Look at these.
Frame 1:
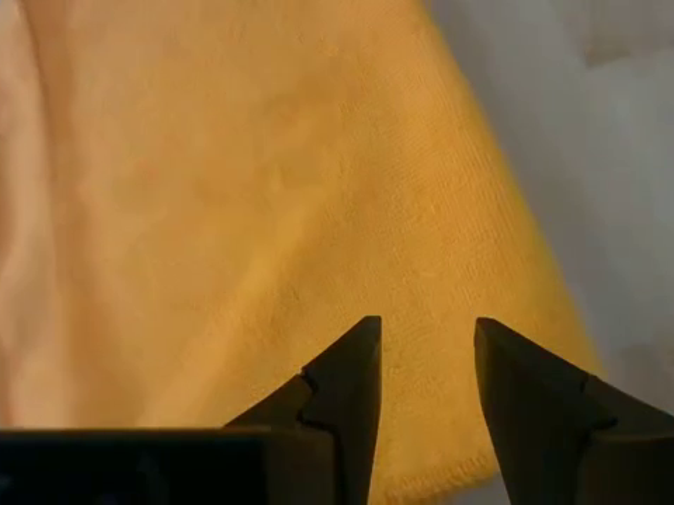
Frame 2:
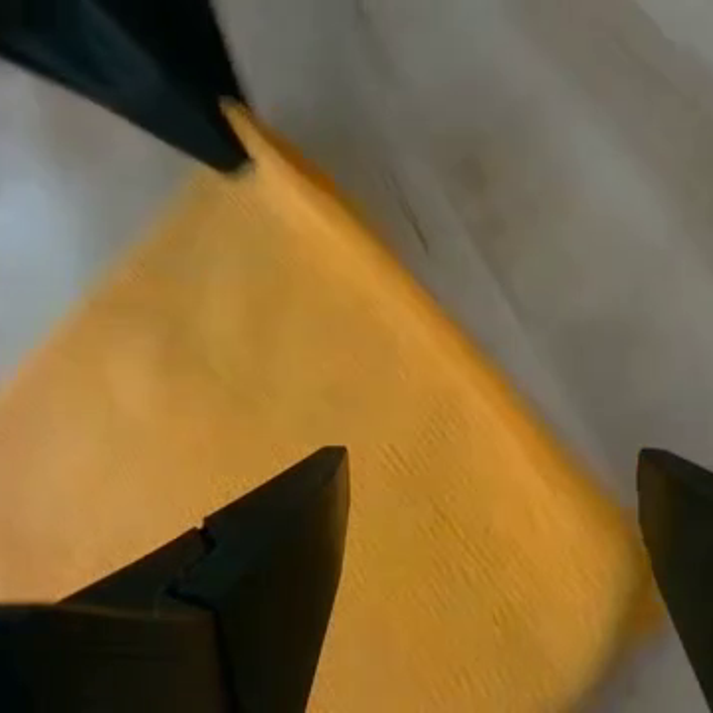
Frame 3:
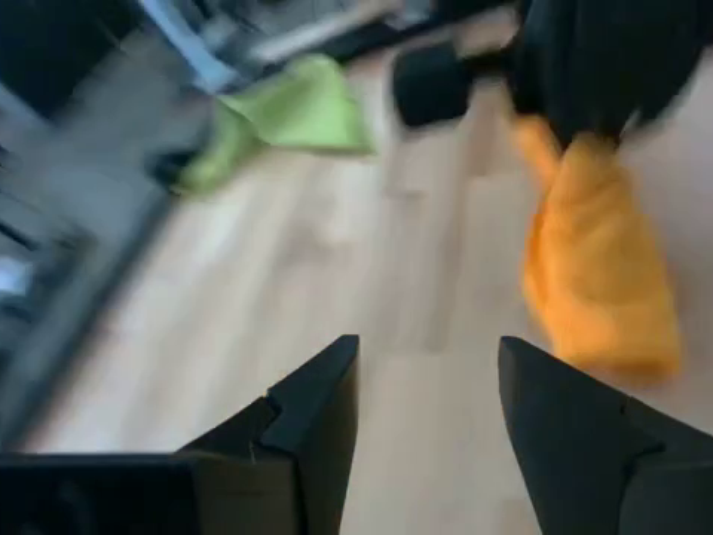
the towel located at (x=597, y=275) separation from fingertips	5.9 inches
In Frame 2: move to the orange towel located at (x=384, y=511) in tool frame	Left 0.9 inches, down 1.3 inches and forward 1.5 inches
